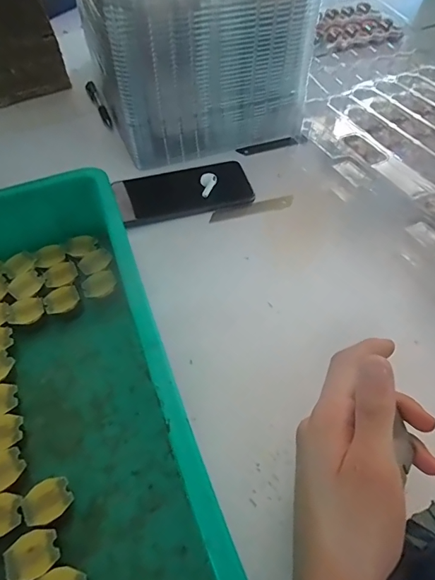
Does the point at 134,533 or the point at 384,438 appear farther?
the point at 134,533

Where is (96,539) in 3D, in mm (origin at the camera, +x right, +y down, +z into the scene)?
(-79, 162, 267)

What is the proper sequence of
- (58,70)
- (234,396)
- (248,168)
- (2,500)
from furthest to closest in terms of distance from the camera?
(58,70)
(248,168)
(234,396)
(2,500)

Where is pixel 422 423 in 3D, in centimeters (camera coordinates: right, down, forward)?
(13.0, 8.5, 26.0)

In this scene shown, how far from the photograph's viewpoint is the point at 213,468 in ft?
0.964

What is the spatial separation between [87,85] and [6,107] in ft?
0.409

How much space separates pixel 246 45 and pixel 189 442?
1.362ft

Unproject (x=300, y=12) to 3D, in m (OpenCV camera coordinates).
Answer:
(0.089, -0.298, 0.440)

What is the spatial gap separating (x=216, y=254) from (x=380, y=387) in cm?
25.3

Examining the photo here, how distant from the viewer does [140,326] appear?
276 mm

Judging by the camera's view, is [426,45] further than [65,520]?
Yes

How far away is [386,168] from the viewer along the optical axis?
424 millimetres

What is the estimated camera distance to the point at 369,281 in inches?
15.89

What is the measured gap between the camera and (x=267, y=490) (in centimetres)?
28.8

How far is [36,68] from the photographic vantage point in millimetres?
602

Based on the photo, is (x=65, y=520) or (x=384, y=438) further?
(x=65, y=520)

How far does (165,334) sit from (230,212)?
0.175 meters

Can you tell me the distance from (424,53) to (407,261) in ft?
1.530

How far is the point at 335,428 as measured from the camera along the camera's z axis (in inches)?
8.83

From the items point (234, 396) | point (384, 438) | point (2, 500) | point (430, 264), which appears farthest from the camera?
point (430, 264)

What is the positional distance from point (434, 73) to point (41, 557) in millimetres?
663

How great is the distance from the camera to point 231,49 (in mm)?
445

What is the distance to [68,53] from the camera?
717mm
